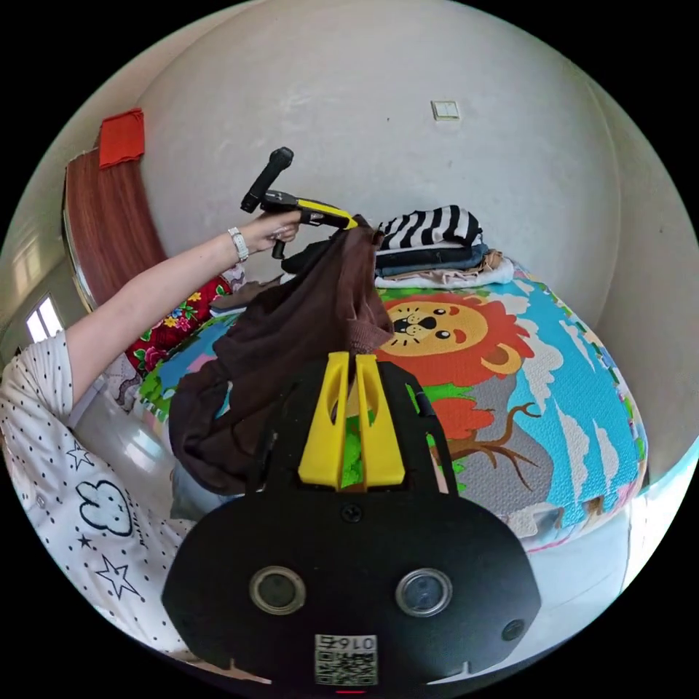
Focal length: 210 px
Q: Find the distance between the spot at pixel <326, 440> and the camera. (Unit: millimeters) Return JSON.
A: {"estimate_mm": 70}
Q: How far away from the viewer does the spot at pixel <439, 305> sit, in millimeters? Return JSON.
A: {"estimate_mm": 620}
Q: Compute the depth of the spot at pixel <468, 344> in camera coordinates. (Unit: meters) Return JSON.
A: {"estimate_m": 0.441}
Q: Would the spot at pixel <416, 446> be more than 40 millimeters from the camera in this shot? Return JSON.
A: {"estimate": true}
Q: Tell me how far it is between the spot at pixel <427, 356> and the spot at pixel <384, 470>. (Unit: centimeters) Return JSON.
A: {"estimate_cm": 42.2}
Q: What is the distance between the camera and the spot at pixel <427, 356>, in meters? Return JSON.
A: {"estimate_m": 0.448}
